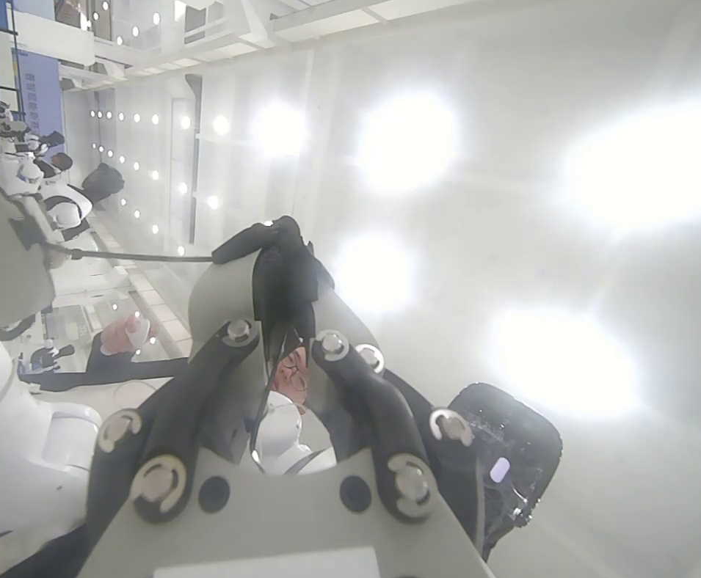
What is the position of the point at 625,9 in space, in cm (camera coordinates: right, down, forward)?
(217.8, -229.6, 291.1)

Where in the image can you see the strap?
(134, 257)

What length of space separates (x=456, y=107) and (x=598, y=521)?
4233 millimetres

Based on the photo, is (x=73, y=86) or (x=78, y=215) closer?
(x=78, y=215)

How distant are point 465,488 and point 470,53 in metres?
4.38

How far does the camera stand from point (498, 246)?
144.68 inches

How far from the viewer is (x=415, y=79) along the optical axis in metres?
3.75

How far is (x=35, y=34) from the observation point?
12.234 ft

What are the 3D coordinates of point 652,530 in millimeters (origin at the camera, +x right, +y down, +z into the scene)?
(2503, 2038, 3537)

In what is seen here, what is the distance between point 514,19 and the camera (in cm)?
325.4

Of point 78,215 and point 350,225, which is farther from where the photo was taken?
point 350,225

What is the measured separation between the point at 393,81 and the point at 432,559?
15.124ft

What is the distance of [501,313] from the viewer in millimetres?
3820

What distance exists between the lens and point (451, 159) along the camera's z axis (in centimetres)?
370.0

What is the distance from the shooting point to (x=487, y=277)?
3798mm

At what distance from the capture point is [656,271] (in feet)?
10.56

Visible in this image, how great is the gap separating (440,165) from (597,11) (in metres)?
1.66

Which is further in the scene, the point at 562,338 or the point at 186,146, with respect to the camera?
the point at 186,146
